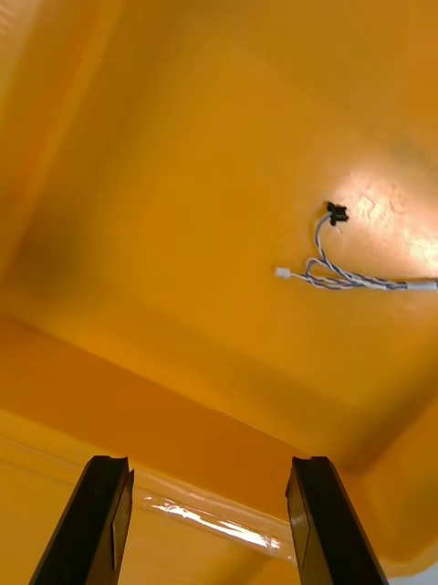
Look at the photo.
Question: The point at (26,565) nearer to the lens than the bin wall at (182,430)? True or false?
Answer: False

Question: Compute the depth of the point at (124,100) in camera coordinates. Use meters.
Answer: About 0.18 m

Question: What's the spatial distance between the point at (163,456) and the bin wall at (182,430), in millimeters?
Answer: About 28 mm

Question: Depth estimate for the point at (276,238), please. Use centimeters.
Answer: About 21 cm

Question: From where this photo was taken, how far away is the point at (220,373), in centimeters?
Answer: About 25 cm

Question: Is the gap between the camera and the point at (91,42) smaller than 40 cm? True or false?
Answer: True

